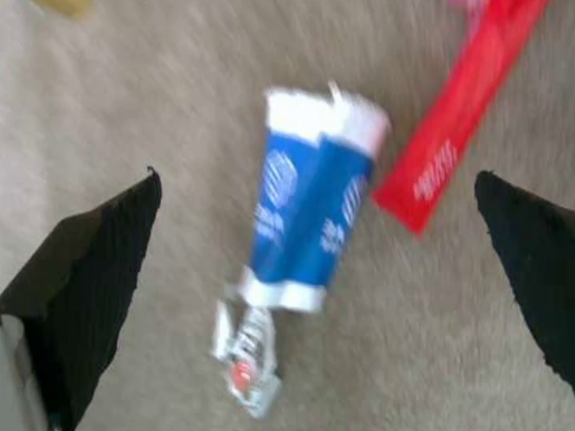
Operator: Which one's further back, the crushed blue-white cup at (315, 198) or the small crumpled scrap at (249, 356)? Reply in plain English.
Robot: The small crumpled scrap.
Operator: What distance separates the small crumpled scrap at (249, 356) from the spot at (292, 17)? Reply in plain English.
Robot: Around 22.0 cm, point to point.
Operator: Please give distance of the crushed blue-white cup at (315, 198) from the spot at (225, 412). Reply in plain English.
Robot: That's roughly 17.6 cm.
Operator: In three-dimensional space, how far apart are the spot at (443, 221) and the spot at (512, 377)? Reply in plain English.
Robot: They're about 8.7 cm apart.
